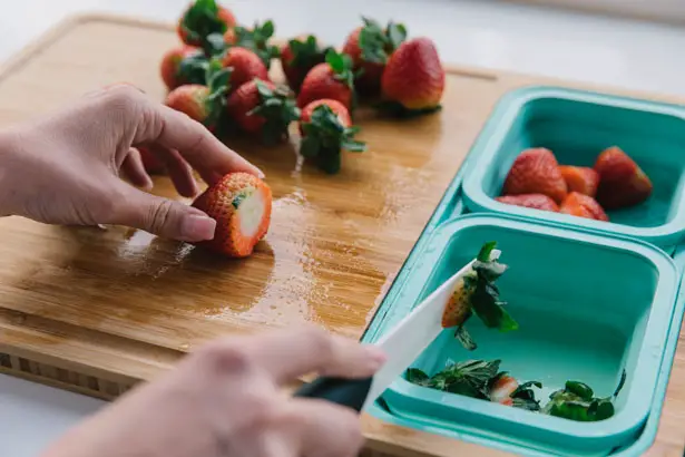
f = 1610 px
Depth reading at the red strawberry seen at 236,213? Give it in centimeters. Roughly is fine. Just the number.
83
Depth-wise, which is further back, the surface at 655,59 or the knife?
surface at 655,59
How much distance separates the camera from the surface at 509,145? Give it in centimeters. Roughly is fine. Just the number.
97
what is distance of the surface at 341,242 to the camera
Give it in centimeters. Roughly is fine. Just the number.
86
What distance separates the surface at 248,2 from the camera? Give it in centimeters. Roughly is fine. Just the number.
122
I'm wondering how far the knife seen at 394,350 is from the red strawberry seen at 236,213. Give it in centimeters. Roughly is fine. Just the number.
15
